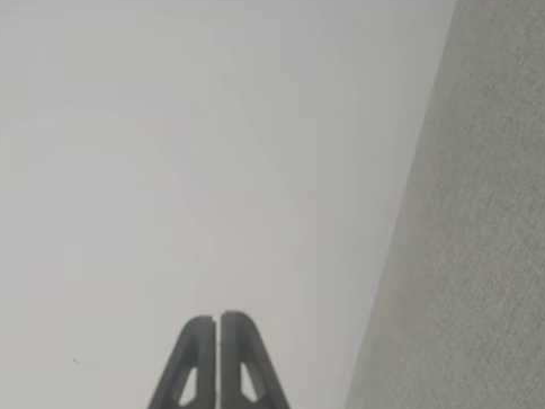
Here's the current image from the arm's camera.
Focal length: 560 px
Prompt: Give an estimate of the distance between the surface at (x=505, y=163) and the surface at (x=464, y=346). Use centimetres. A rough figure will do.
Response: 10 centimetres

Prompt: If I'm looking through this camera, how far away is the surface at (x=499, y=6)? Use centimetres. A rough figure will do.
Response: 30 centimetres

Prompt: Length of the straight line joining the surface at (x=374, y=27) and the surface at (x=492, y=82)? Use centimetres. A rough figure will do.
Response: 26 centimetres

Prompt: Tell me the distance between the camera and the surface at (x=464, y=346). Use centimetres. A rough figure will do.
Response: 30 centimetres

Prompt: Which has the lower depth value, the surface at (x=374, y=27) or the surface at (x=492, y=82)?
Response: the surface at (x=492, y=82)

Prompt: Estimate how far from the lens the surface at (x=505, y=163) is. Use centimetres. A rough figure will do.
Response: 28 centimetres

